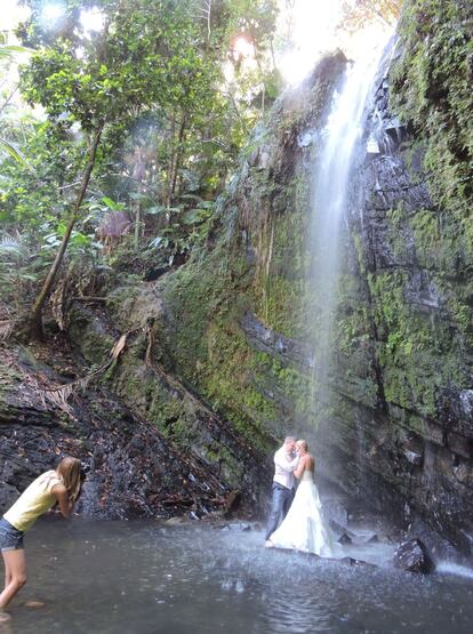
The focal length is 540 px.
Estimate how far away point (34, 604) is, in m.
4.916
